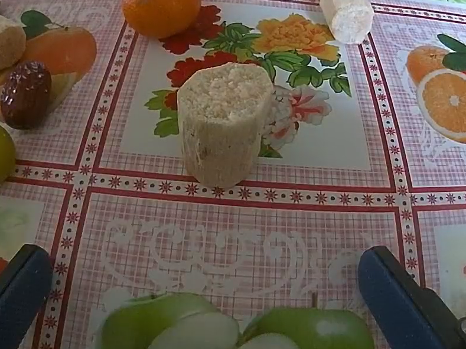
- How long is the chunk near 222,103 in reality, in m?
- 0.041m.
